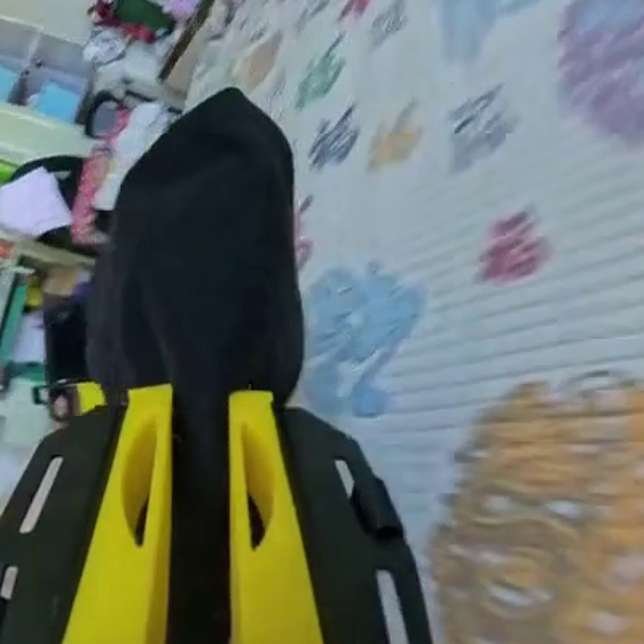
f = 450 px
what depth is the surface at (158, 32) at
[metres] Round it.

Its depth is about 2.01 metres.

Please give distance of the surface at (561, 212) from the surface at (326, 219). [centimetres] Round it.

Roughly 26 centimetres in a straight line.

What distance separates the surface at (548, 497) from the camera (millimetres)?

It's 228 millimetres away.

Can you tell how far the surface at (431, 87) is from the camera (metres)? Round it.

I'd say 0.41 metres.

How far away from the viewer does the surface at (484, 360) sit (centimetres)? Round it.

29 centimetres or so.

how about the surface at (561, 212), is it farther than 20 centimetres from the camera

yes

